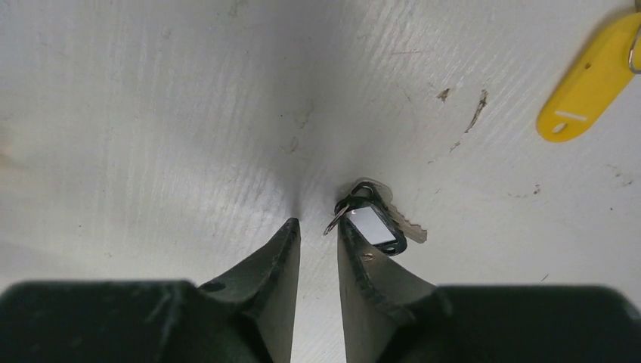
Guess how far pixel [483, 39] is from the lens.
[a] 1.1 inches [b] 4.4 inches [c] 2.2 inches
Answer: [b] 4.4 inches
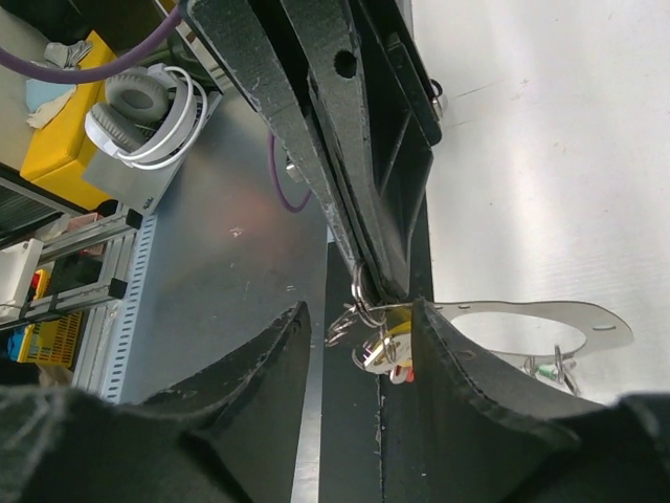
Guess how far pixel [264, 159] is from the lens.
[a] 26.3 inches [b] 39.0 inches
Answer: [a] 26.3 inches
